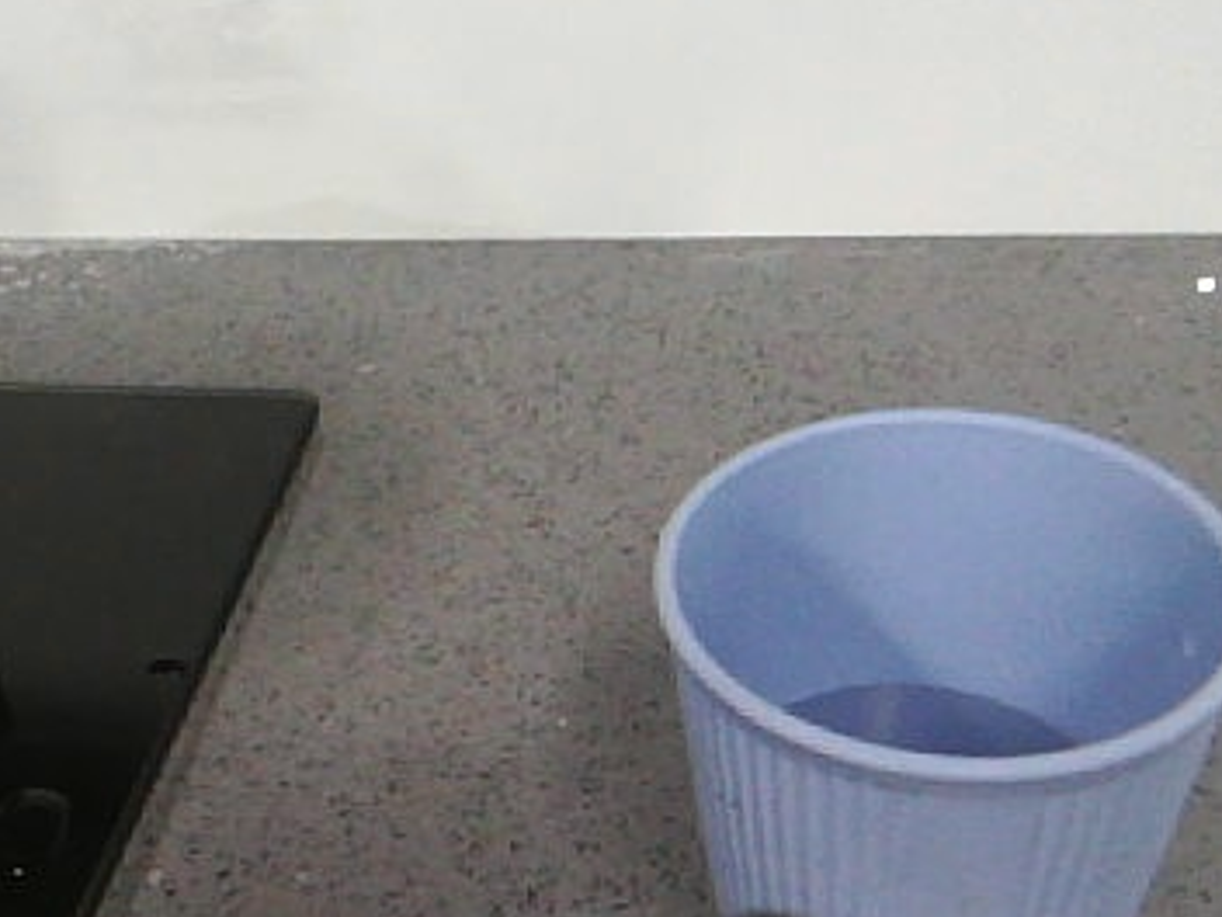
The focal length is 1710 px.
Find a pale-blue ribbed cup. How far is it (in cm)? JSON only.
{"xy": [883, 564], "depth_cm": 29.5}
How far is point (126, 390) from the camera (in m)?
0.500
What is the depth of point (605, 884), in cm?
34.9
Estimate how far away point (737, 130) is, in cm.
52.4
